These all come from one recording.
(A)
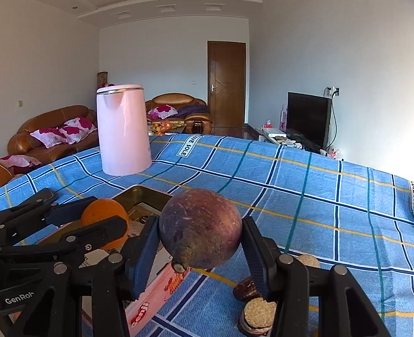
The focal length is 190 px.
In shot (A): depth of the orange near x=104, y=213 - 141 millimeters.
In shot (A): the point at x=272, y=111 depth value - 2914 millimeters.
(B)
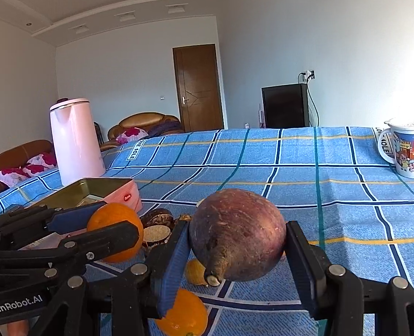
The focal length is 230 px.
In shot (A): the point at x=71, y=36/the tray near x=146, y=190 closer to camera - The tray near x=146, y=190.
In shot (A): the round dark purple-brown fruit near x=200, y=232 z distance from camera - 94 millimeters.
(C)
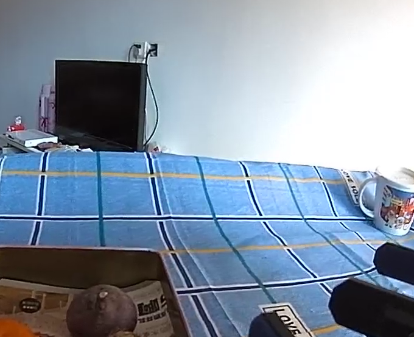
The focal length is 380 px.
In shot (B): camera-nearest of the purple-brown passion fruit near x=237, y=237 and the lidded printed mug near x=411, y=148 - The purple-brown passion fruit.
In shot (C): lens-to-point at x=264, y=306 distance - 338 millimeters.
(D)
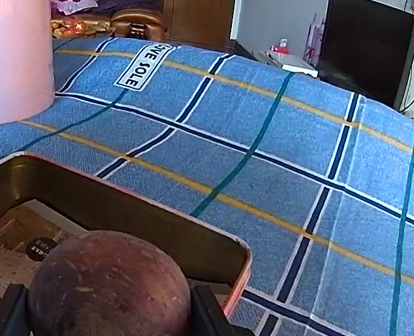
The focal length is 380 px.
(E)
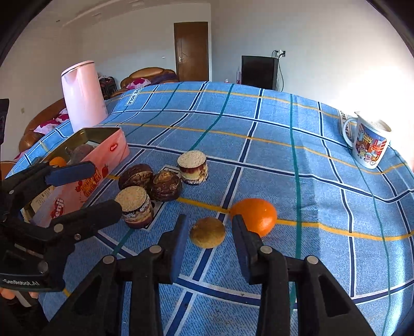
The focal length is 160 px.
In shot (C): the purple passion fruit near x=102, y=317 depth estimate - 226 millimeters.
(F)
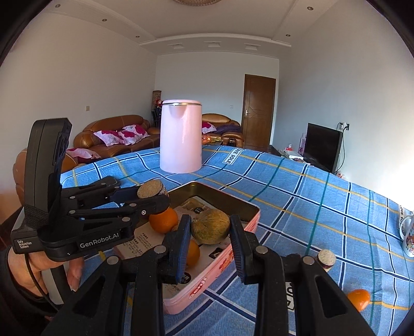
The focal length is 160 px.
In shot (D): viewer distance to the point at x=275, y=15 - 3194 millimeters.
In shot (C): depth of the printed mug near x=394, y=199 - 571 millimeters.
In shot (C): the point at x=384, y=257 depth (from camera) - 194 millimeters.
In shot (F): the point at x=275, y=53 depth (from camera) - 2891 millimeters.
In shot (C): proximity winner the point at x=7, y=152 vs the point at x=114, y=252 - The point at x=114, y=252.
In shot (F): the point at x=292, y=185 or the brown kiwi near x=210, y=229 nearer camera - The brown kiwi near x=210, y=229.
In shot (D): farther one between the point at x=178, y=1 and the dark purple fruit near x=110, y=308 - The point at x=178, y=1.
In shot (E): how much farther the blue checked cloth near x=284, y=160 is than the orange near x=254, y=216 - 94 millimeters.
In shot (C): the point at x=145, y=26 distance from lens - 1868 millimeters.
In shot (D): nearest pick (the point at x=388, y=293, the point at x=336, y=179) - The point at x=388, y=293.
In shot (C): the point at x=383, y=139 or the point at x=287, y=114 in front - The point at x=383, y=139.
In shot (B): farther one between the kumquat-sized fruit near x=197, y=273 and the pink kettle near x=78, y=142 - The pink kettle.
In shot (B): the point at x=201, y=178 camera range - 428 millimeters.
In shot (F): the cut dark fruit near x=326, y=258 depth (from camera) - 155 millimeters.
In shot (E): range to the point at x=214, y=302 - 92 millimeters.
